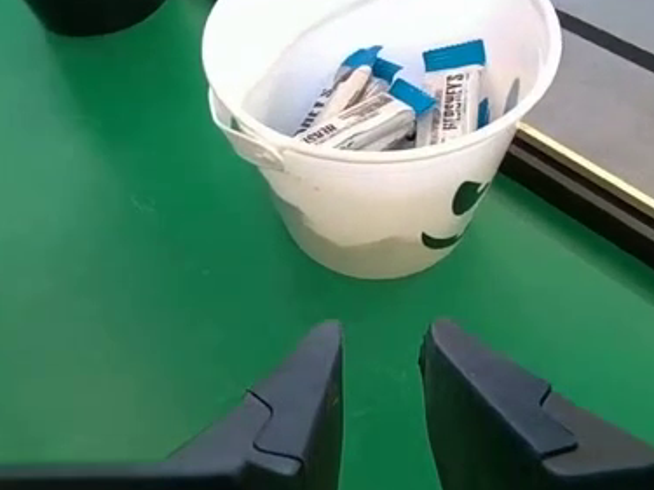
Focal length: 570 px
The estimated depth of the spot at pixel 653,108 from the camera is one thousand five hundred thirty-seven millimetres.
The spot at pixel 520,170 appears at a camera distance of three hundred twenty-four millimetres.
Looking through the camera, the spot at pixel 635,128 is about one thousand five hundred millimetres away.
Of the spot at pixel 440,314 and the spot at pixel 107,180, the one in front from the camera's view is the spot at pixel 440,314.
